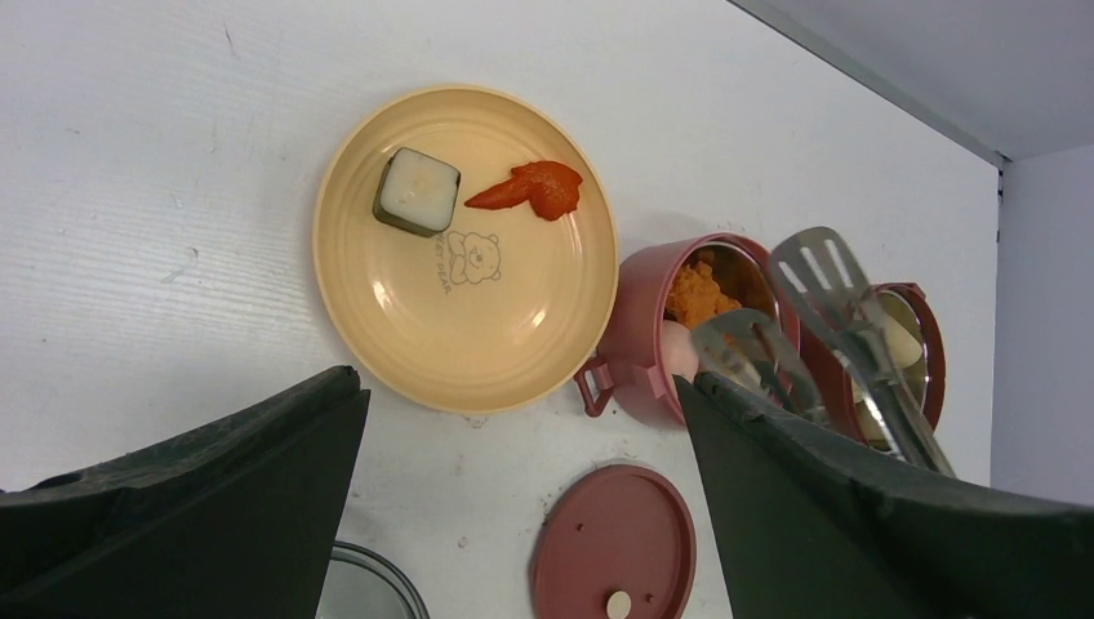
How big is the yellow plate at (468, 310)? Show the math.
Physical span ≈ 19.8 cm
Opposite edges: (465, 87), (465, 413)
Span in pixels = 413 - 87 = 326 px
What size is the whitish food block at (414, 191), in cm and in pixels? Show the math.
Physical span ≈ 4.3 cm
Opposite edges: (381, 181), (455, 205)
Span in pixels = sqrt((455 - 381)^2 + (205 - 181)^2) = 78 px
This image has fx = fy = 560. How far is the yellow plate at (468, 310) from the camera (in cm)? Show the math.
Depth = focal length * physical span / span in pixels = 560 * 19.8 / 326 = 34.0 cm
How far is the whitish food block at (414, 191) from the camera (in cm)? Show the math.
Depth = focal length * physical span / span in pixels = 560 * 4.3 / 78 = 30.9 cm
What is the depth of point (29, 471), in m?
0.251
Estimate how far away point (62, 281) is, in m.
0.259
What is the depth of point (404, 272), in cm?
33.5
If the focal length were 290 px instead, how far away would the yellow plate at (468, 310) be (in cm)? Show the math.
Depth = focal length * physical span / span in pixels = 290 * 19.8 / 326 = 17.6 cm
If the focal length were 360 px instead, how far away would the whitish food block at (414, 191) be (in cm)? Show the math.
Depth = focal length * physical span / span in pixels = 360 * 4.3 / 78 = 19.8 cm
